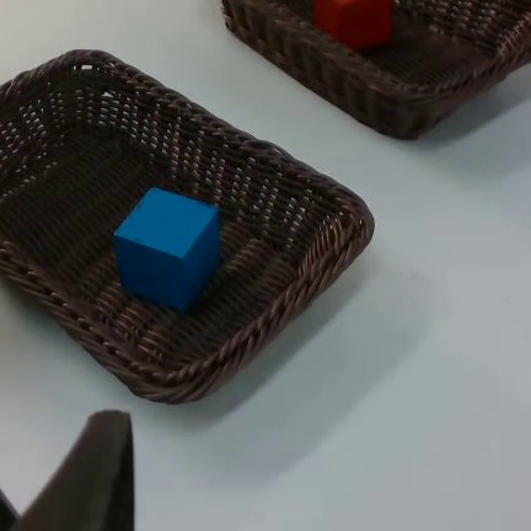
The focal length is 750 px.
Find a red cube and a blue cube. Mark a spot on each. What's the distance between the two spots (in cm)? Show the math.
Red cube: at (353, 5), depth ≈ 61.2 cm
Blue cube: at (166, 247), depth ≈ 44.3 cm
Offset in the image plane ≈ 25.0 cm
Depth offset = 61.2 − 44.3 = 16.9 cm
Straight-line distance = √(offset in the image plane² + depth offset²) = √(25.0² + 16.9²) = 30.2 cm
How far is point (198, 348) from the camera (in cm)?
45.7
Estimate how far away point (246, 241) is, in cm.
51.3
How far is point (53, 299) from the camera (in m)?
0.427
